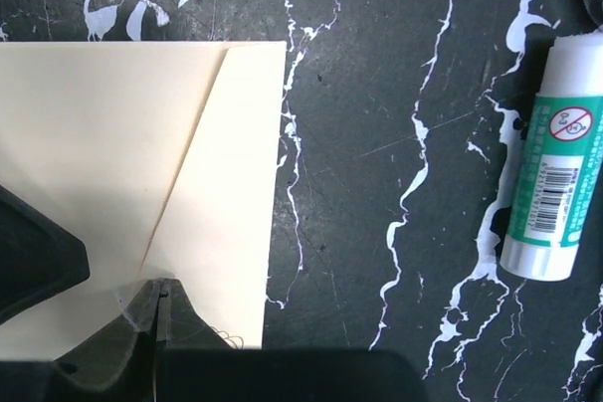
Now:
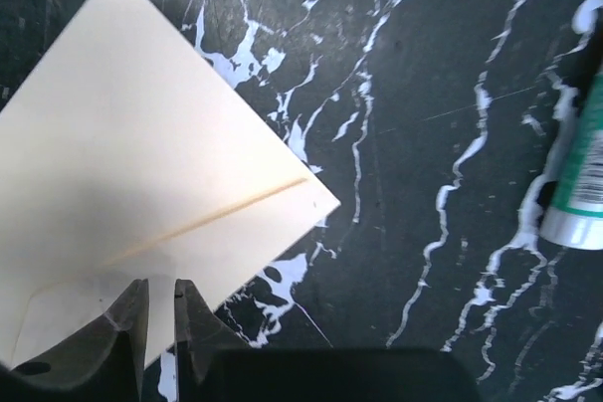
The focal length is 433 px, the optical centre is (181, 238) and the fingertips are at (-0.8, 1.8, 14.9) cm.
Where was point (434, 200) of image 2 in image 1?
[383, 239]
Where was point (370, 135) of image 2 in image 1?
[303, 178]
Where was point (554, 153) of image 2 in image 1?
[504, 178]
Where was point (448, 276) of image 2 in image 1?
[408, 315]
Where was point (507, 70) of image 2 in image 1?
[442, 96]
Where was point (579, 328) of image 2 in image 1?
[555, 354]
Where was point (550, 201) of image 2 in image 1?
[506, 229]
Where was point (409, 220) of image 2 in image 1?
[359, 261]
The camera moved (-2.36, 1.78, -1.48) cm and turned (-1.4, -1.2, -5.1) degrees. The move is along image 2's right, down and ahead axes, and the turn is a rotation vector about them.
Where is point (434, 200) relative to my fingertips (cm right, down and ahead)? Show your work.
Same point in image 1: (383, 239)
Lens distortion: small
With the camera's turn undone = (383, 239) rotated by (1.4, 1.2, 5.1) degrees = (394, 247)
Disparity in y = 247 - 200 = 47 px
Pixels from centre = 247 - 238 = 9 px
Depth = (focal length × move down - pixels from centre × move ahead) / disparity = (433 × 1.78 - 9 × (-1.48)) / 47 = (770.74 - (-13.32)) / 47 = 784.06 / 47 = 16.7 cm
Right of the camera = (x - centre x) × depth / focal length = (434 - 181) × 16.7 / 433 = 9.8 cm
Down from the camera = (y - centre y) × depth / focal length = (200 - 238) × 16.7 / 433 = -1.5 cm
Offset = (right, down, depth) - fingertips = (9.8, -1.5, 16.7) - (-0.8, 1.8, 14.9) = (10.6, -3.3, 1.8) cm
Between the fingers? no
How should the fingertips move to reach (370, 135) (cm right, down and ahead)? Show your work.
Same point in image 1: (303, 178)
Lens distortion: small
With the camera's turn undone = (303, 178) rotated by (1.4, 1.2, 5.1) degrees = (319, 178)
Disparity in x = 319 - 370 = -51 px
Pixels from centre = 319 - 181 = 138 px
Depth = (focal length × move right - pixels from centre × move ahead) / disparity = (433 × (-2.36) - 138 × (-1.48)) / (-51) = (-1021.88 - (-204.24)) / (-51) = -817.64 / (-51) = 16.0 cm
Right of the camera = (x - centre x) × depth / focal length = (370 - 181) × 16.0 / 433 = 7.0 cm
Down from the camera = (y - centre y) × depth / focal length = (135 - 238) × 16.0 / 433 = -3.8 cm
Offset = (right, down, depth) - fingertips = (7.0, -3.8, 16.0) - (-0.8, 1.8, 14.9) = (7.8, -5.6, 1.1) cm
Between the fingers? no
